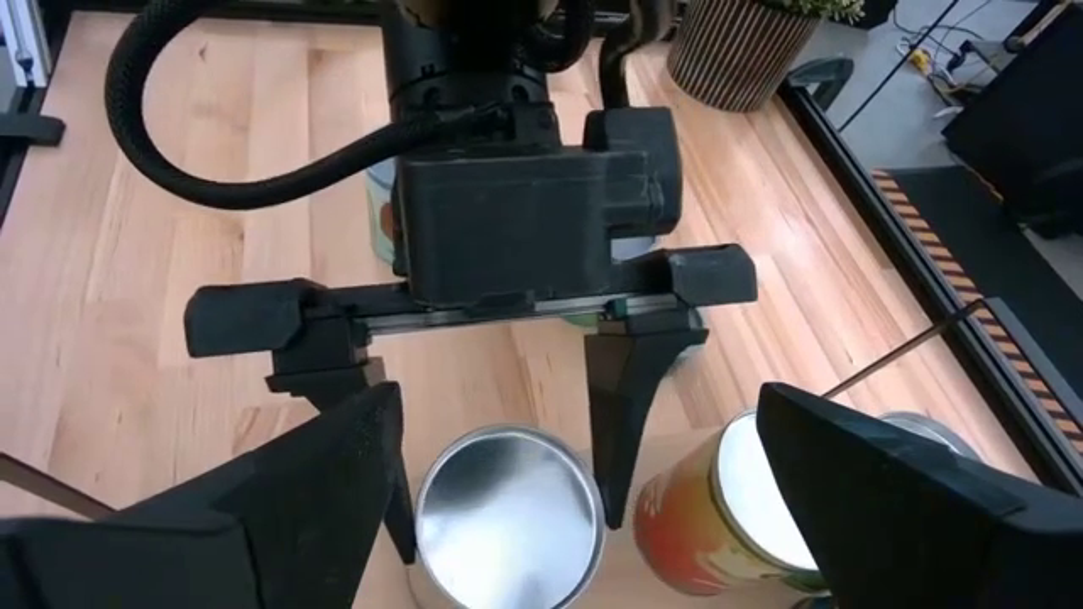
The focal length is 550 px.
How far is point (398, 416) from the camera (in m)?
0.102
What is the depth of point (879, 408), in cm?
43.7
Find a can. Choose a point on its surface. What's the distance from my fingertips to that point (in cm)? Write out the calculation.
Where the fingertips would meet: pixel (590, 402), depth ~ 10.9 cm
Can: pixel (510, 499), depth ~ 20.4 cm
Forward = object depth - fingertip depth = 20.4 - 10.9 = 9.5 cm
Right of the fingertips ~ -2.1 cm
Down from the fingertips ~ 5.3 cm
Distance = sqrt(forward**2 + right**2 + down**2) = sqrt(9.5**2 + (-2.1)**2 + 5.3**2) = 11.1 cm
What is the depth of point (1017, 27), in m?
2.639
